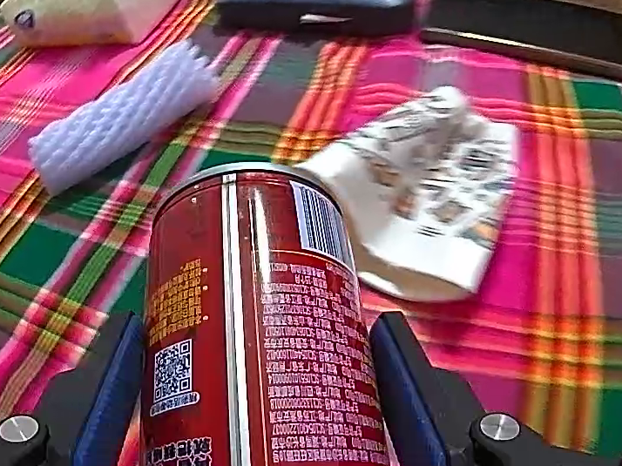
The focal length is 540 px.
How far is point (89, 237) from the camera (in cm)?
25.3
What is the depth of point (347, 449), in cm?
8.6
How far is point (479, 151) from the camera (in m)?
0.21
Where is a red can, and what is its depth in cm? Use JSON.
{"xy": [266, 458], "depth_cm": 8.2}
